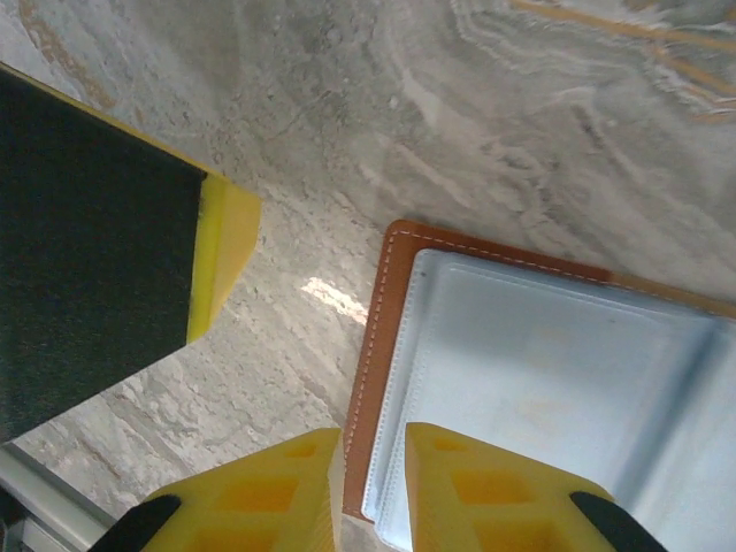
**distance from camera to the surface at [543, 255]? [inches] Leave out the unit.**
4.6

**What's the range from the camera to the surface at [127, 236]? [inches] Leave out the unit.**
2.9

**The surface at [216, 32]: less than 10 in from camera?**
Yes.

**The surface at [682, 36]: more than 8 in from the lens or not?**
No.

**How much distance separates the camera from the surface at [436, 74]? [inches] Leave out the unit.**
4.5

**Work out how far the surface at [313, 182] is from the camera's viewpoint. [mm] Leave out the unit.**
134

